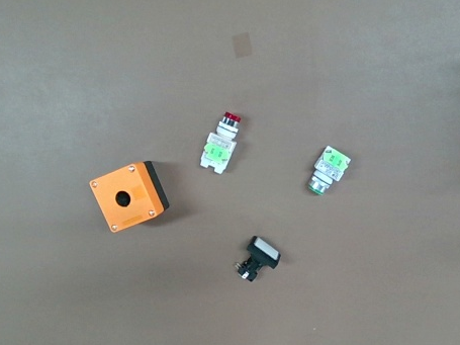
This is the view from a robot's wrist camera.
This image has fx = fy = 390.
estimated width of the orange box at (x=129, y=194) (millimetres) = 88
